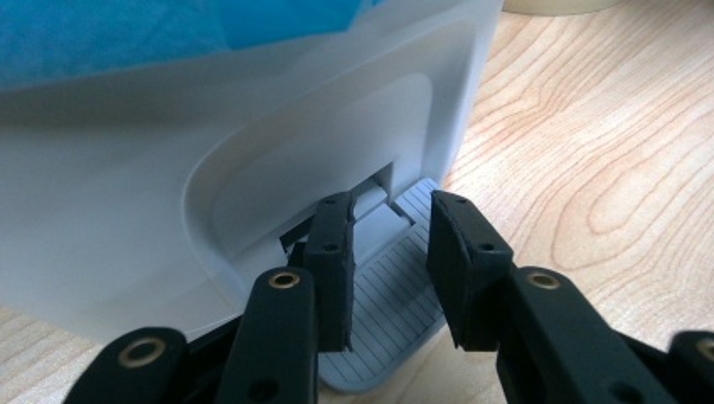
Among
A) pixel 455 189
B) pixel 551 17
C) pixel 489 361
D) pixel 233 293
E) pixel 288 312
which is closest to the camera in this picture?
pixel 288 312

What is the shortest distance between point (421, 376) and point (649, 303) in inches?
2.95

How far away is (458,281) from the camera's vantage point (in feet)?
0.250

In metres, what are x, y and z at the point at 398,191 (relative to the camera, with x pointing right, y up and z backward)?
(0.013, 0.004, -0.114)

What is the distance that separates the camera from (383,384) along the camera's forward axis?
0.089 meters

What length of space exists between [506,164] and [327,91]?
110 millimetres

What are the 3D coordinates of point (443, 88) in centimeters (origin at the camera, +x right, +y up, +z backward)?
(2.0, 2.7, -8.7)

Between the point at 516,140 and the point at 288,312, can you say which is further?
the point at 516,140

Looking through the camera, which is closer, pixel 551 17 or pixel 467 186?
pixel 467 186

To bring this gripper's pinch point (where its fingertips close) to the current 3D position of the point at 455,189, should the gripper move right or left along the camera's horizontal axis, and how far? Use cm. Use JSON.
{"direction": "right", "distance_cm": 2.9}

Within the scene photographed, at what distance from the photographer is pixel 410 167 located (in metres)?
0.107

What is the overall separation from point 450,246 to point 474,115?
10.6 cm

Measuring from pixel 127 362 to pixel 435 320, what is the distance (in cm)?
6.9

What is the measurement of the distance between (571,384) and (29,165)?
0.236 feet

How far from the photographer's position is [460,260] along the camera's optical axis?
0.246 ft

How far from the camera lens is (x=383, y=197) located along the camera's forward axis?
11.0 centimetres

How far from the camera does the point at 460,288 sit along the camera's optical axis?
0.075m

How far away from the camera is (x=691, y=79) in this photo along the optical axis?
17.8 cm

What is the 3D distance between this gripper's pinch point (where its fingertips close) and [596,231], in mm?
77

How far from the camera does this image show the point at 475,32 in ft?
0.256

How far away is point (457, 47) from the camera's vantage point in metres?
0.078

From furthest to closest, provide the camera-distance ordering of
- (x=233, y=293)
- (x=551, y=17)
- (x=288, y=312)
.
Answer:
(x=551, y=17) > (x=233, y=293) > (x=288, y=312)

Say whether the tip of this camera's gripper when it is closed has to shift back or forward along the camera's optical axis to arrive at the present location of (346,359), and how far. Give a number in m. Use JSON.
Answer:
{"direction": "back", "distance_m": 0.025}

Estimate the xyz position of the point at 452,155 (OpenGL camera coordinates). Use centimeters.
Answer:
(3.1, 1.5, -12.0)

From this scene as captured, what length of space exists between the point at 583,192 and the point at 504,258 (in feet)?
0.303

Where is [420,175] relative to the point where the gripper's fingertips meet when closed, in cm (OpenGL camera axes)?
(1.1, 1.6, -0.7)

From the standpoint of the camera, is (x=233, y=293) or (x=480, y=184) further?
(x=480, y=184)
